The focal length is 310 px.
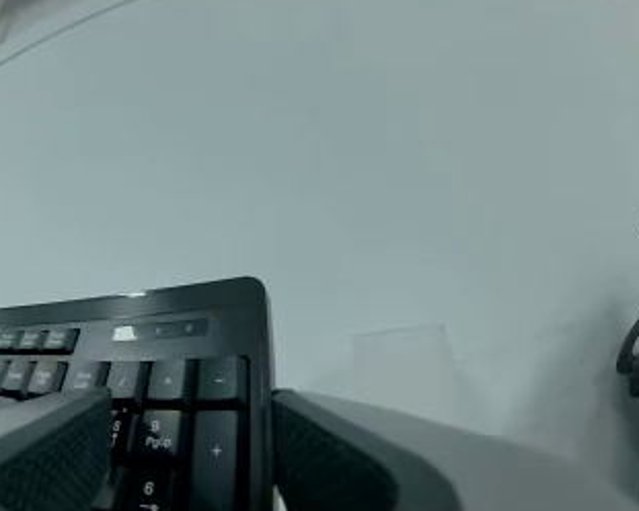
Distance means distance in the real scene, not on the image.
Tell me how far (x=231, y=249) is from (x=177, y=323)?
41.9 cm

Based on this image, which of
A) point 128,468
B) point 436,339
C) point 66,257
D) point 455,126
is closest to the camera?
point 128,468

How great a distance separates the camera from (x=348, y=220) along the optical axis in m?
0.557

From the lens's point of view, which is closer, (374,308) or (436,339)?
(436,339)

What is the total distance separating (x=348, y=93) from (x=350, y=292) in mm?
402

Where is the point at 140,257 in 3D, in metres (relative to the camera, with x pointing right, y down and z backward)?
(-0.322, 0.007, -0.504)

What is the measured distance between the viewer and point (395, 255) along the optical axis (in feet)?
1.805

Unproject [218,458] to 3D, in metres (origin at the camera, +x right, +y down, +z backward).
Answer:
(-0.029, 0.072, -0.096)

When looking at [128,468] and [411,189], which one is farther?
[411,189]

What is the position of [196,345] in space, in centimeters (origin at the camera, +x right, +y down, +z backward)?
(-4.6, 3.7, -11.4)

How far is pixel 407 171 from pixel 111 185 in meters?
0.589

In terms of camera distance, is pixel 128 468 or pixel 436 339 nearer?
pixel 128 468

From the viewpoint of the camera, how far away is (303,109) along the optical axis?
1.990ft

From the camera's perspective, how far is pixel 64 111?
56.6cm

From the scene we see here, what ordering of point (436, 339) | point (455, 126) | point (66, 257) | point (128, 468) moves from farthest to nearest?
point (455, 126) → point (66, 257) → point (436, 339) → point (128, 468)

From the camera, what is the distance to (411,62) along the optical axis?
66.2 cm

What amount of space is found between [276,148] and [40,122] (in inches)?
26.23

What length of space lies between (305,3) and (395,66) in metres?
0.307

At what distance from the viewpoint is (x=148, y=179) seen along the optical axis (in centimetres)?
54.2

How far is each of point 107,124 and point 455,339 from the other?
830 millimetres

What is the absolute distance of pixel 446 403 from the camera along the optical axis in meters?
0.346

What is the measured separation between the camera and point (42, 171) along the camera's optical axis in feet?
1.713

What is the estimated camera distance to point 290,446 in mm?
97
